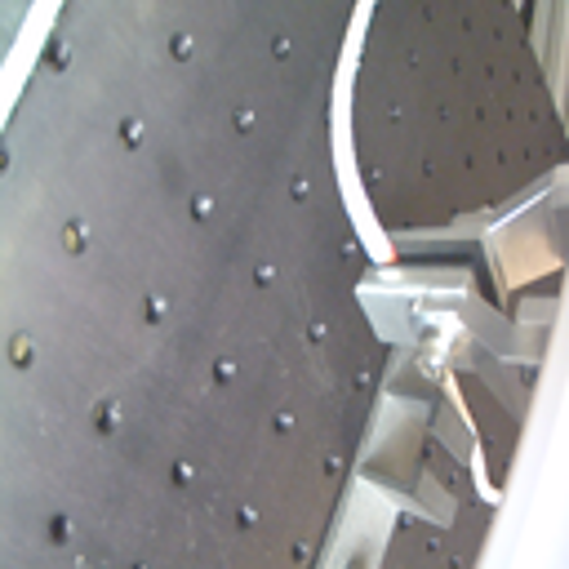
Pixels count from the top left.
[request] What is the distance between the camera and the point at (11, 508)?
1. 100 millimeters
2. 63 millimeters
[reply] 1
